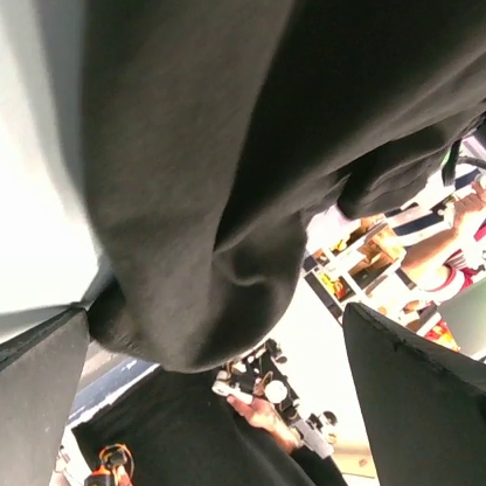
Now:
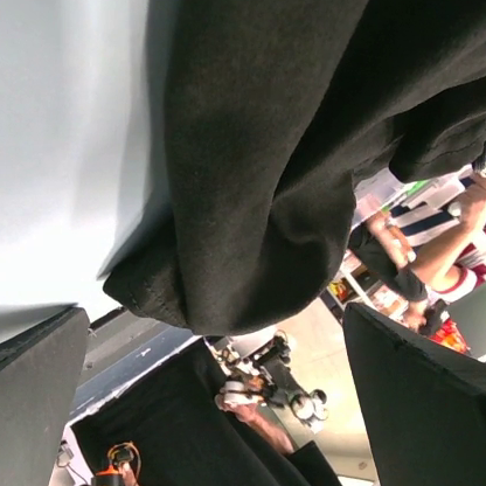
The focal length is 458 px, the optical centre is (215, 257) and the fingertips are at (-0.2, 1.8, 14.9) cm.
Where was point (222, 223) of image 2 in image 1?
[160, 288]
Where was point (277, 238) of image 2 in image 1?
[225, 283]
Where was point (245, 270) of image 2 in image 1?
[197, 316]
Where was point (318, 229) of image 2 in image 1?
[265, 270]
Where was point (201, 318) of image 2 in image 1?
[161, 358]
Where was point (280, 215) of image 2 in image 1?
[224, 265]
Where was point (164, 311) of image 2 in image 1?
[132, 348]
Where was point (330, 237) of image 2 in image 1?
[277, 277]
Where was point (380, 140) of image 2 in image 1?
[323, 184]
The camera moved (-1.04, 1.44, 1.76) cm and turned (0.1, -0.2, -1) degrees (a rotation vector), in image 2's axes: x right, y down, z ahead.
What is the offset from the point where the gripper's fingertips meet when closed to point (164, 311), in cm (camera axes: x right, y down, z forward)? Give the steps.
Match in image 1: (132, 348)
Lens distortion: small
Without the rotation = (132, 348) rotated by (-0.1, 0.2, 1) degrees = (132, 347)
Parallax in y = 347 - 311 = 36 px
Pixels from centre = 347 - 257 = 90 px
Depth = (focal length * move down - pixels from centre * move ahead) / parallax = (458 * 1.44 - 90 * 1.76) / 36 = (659.52 - 158.4) / 36 = 501.12 / 36 = 13.9 cm
Right of the camera = (x - centre x) * depth / focal length = (164 - 215) * 13.9 / 458 = -1.5 cm
Down from the camera = (y - centre y) * depth / focal length = (311 - 257) * 13.9 / 458 = 1.6 cm
Offset = (right, down, depth) - fingertips = (-1.5, 1.6, 13.9) - (-0.2, 1.8, 14.9) = (-1.3, -0.2, -1.0) cm
Would the fingertips close on that exact spot? yes
